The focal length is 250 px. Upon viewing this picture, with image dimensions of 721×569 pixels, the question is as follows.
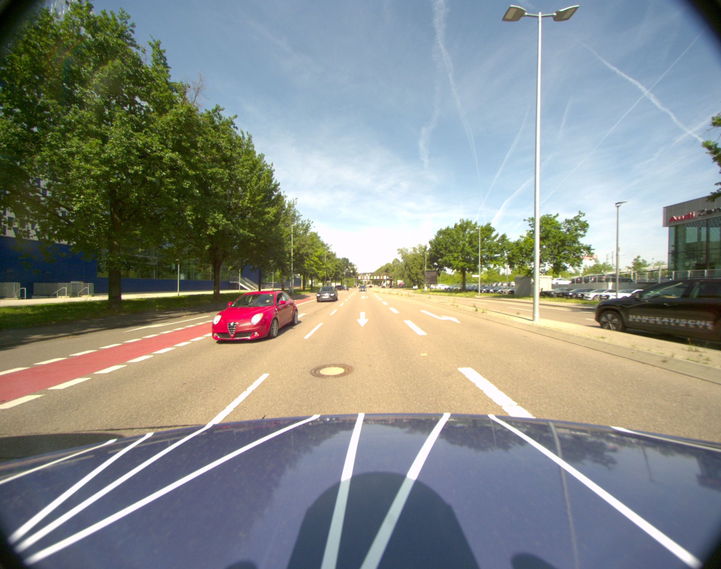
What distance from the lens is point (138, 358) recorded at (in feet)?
20.5

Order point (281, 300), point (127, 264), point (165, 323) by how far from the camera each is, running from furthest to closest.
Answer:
point (127, 264)
point (165, 323)
point (281, 300)

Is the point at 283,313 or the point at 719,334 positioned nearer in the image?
the point at 719,334

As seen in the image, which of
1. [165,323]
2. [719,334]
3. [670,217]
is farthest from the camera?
[670,217]

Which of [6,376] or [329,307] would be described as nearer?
[6,376]

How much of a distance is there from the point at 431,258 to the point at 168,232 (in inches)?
1664

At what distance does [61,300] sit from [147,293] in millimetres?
12523

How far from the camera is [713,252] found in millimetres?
41788

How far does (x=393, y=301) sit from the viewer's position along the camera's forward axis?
23.1 meters

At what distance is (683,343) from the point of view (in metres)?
6.60

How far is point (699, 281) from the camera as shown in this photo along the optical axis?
2787cm

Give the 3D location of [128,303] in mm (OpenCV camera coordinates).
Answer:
(-18132, 1241, 19692)

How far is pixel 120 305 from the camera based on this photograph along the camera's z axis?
1456 centimetres

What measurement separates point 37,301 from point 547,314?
111 ft

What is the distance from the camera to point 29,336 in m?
8.93

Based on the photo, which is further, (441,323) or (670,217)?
(670,217)

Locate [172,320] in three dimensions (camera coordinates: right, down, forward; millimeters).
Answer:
(-10174, 1761, 13587)

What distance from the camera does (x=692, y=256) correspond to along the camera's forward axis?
42493 mm

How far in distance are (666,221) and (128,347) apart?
2025 inches

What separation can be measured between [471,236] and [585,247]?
19275 millimetres

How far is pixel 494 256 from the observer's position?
45.0 metres

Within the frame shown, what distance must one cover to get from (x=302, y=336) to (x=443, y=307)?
397 inches

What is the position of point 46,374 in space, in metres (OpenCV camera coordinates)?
(-6.48, 1.79, 5.19)
